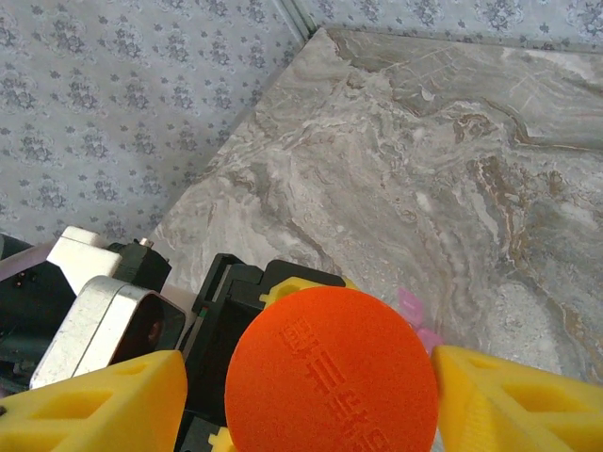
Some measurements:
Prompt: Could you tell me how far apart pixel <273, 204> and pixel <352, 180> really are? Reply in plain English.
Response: Pixel <352, 180> lies at a distance from pixel <273, 204> of about 13.6 centimetres.

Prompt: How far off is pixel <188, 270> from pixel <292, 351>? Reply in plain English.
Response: Measured point to point, pixel <292, 351> and pixel <188, 270> are 56.7 centimetres apart.

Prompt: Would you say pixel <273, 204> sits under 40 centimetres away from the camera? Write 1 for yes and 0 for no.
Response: 0

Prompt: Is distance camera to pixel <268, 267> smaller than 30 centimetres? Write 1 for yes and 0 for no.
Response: 1

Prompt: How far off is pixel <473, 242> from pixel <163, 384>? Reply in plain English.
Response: In the real scene, pixel <163, 384> and pixel <473, 242> are separated by 39.2 centimetres, point to point.

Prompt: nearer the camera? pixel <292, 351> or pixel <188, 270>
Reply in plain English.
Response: Comparing pixel <292, 351> with pixel <188, 270>, the nearer to the camera is pixel <292, 351>.

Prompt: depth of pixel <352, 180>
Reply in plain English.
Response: The estimated depth of pixel <352, 180> from the camera is 53.2 centimetres.

